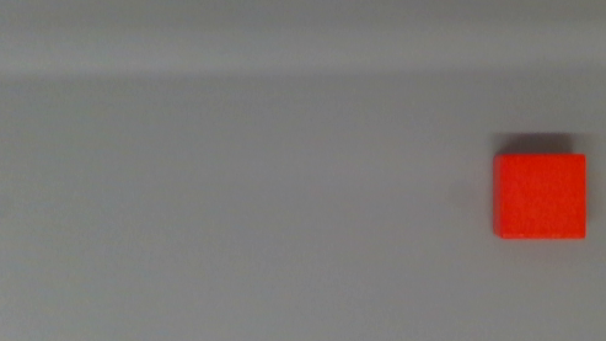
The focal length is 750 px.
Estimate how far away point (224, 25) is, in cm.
40.8
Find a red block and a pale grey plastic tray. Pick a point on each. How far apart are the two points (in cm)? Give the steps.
Red block: at (539, 187), depth ≈ 39.4 cm
Pale grey plastic tray: at (246, 101), depth ≈ 41.0 cm
Gap in the image plane ≈ 16.3 cm
Depth gap = 41.0 - 39.4 = 1.6 cm
Total distance = √(gap in the image plane² + depth gap²) = √(16.3² + 1.6²) = 16.4 cm
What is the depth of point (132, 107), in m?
0.408
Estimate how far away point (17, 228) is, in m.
0.405
